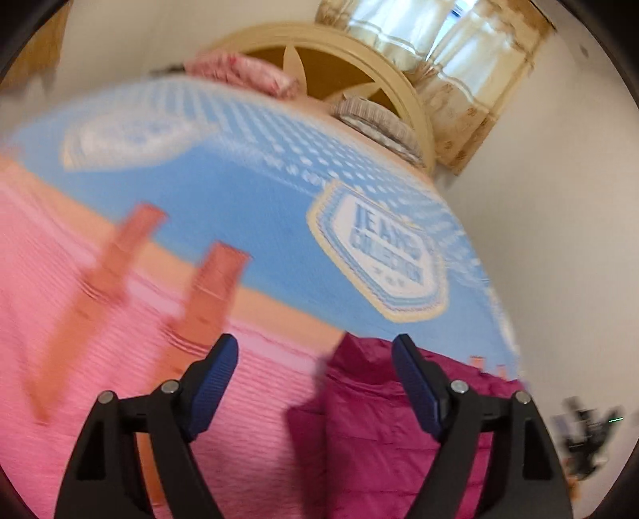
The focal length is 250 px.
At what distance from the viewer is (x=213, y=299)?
238mm

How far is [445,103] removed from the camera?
3.871 ft

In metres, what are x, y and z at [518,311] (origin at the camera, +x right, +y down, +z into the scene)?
(1.319, 0.236, 1.152)

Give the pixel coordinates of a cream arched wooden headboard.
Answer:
(372, 56)

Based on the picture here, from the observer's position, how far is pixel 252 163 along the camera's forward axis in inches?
17.30

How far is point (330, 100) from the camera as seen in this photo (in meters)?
1.29

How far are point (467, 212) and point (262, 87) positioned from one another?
181.9 centimetres

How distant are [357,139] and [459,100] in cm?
98.4

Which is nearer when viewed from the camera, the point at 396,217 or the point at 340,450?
the point at 340,450

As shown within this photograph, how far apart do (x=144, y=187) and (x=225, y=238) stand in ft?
0.51

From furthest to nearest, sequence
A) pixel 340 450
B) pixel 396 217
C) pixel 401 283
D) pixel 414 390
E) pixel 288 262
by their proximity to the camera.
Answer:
1. pixel 396 217
2. pixel 401 283
3. pixel 288 262
4. pixel 340 450
5. pixel 414 390

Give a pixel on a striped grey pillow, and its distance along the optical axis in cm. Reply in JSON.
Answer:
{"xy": [380, 124], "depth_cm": 113.8}

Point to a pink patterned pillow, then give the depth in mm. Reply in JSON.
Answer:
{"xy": [244, 76], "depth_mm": 820}

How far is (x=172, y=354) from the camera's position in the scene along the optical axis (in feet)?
0.60

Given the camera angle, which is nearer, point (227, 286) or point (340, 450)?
point (340, 450)

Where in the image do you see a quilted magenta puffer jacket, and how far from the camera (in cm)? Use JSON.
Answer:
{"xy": [383, 435], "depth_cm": 19.9}

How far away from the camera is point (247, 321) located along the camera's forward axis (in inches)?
9.46

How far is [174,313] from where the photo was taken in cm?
20.7

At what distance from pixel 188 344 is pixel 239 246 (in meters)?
0.14

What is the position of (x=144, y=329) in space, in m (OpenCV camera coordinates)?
(-0.154, 0.051, 0.183)

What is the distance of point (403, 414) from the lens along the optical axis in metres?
0.22
